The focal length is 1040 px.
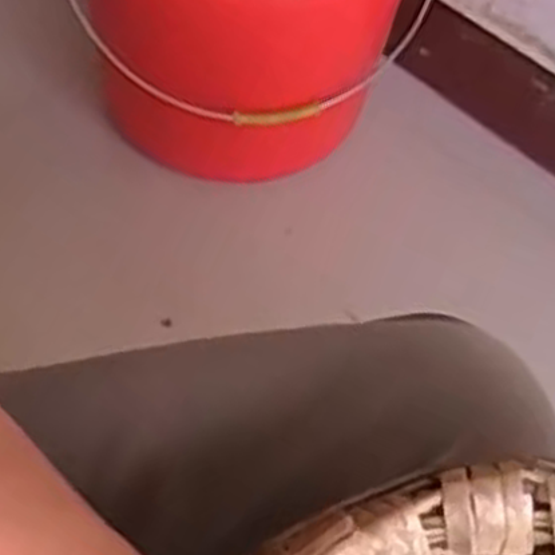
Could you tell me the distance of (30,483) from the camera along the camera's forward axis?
0.27m

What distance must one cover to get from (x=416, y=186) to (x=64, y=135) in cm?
45.5

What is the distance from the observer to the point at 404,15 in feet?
3.50

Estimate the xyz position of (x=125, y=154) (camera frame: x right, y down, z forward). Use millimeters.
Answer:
(-185, -150, 1255)

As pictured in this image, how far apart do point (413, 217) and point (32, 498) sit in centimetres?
92.9

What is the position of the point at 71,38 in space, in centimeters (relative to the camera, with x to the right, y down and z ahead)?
(-25.5, -29.7, 127.1)

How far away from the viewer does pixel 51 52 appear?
4.230 feet

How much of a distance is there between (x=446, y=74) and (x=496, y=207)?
14.6cm

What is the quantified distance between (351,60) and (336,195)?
7.63 inches

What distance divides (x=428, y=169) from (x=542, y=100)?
0.18 metres

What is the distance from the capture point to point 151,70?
833 millimetres

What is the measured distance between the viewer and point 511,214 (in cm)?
108.5

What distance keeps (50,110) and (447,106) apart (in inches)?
19.95

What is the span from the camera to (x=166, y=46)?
791 millimetres

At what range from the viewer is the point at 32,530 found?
265 mm

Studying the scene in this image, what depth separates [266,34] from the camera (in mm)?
752

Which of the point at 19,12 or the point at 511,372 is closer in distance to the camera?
the point at 511,372

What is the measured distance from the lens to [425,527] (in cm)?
32.0

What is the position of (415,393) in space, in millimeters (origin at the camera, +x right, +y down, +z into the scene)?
(51, 44, 401)
